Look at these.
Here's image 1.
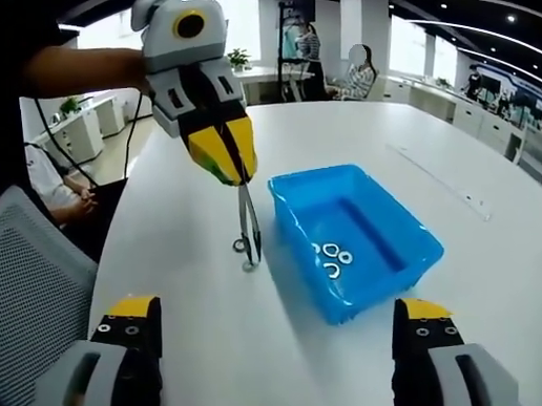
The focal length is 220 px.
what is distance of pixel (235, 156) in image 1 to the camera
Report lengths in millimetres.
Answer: 157
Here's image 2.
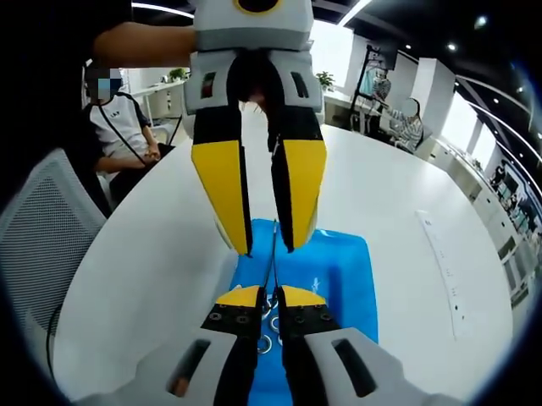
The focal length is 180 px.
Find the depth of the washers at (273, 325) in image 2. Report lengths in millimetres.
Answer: 141
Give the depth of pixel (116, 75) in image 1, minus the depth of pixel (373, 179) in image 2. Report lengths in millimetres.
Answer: -187
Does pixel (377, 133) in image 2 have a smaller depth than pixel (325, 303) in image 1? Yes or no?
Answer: No.
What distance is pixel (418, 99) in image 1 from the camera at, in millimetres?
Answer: 2335
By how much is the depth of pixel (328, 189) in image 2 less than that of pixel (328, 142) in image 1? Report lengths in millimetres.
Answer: 159
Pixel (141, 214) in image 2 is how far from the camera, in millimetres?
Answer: 217
